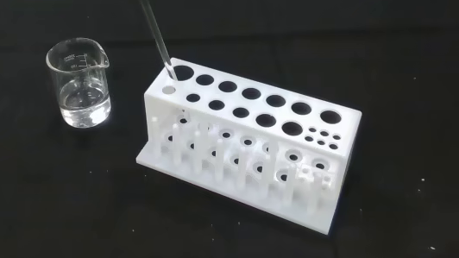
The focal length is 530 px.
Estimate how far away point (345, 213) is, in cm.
57.2
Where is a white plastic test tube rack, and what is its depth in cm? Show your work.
Position in the image: (266, 146)
Endpoints: (146, 115), (345, 173)
Span in pixels = sqrt((345 - 146)**2 + (173 - 115)**2) = 207 px
Physical span ~ 22.6 cm
Depth = focal length * physical span / span in pixels = 530 * 22.6 / 207 = 57.9 cm
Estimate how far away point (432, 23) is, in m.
0.828
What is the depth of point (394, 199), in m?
0.584
